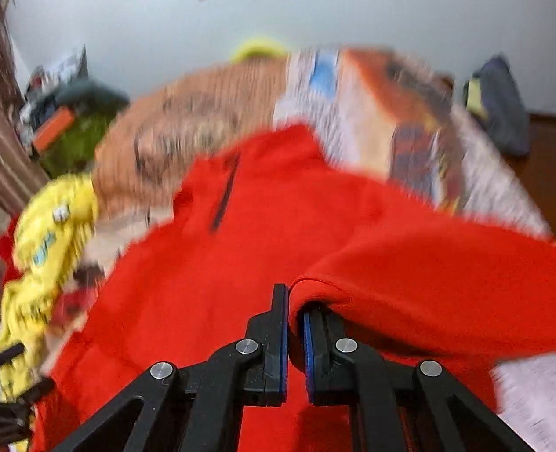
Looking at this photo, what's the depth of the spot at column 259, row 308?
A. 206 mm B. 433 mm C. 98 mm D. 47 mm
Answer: A
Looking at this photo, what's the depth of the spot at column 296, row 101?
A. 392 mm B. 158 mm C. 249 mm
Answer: A
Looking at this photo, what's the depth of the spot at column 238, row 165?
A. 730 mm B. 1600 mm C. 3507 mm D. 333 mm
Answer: D
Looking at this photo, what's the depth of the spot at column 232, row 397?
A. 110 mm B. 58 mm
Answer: B
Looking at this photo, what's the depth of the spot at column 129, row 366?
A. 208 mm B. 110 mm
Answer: A
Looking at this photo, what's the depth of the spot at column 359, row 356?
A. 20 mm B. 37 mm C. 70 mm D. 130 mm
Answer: C
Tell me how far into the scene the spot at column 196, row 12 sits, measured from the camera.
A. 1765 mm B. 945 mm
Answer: B
